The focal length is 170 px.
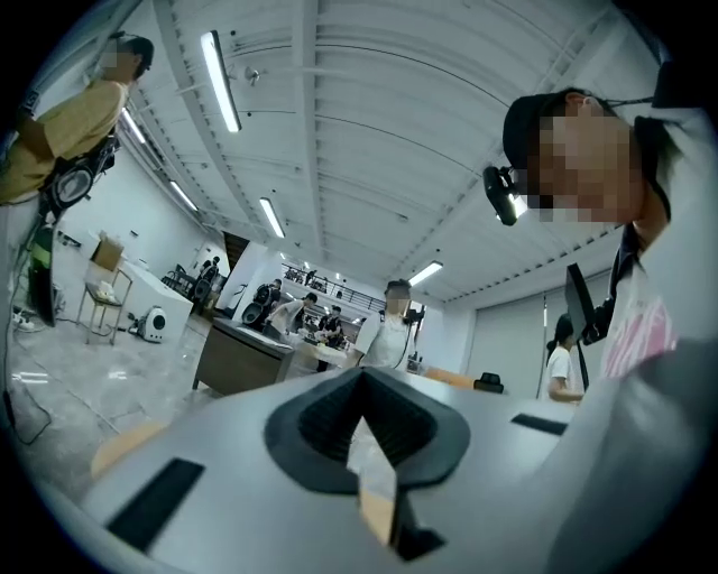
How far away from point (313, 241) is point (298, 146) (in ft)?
7.100

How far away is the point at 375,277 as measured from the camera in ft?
13.558

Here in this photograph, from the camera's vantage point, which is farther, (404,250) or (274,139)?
(404,250)

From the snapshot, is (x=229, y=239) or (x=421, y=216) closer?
(x=421, y=216)

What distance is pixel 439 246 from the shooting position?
8.232ft

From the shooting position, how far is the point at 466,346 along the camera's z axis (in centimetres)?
313.6

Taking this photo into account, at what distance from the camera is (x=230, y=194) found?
2738mm

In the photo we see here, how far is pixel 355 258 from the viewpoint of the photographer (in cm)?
376.3

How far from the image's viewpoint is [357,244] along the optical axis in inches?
126.62

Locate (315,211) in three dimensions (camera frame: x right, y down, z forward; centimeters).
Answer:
(-61.1, -113.6, 245.9)

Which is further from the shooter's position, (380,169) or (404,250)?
(404,250)

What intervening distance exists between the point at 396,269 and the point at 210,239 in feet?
17.817

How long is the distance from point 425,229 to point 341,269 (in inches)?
88.88

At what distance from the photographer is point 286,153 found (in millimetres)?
1693

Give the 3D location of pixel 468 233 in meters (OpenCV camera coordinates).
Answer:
(1.566, -0.708, 2.041)

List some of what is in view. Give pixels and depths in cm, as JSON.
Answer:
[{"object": "dark desk", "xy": [238, 357], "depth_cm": 118.2}]

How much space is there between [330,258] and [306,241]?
68.5 cm

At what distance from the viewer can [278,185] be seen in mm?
2286
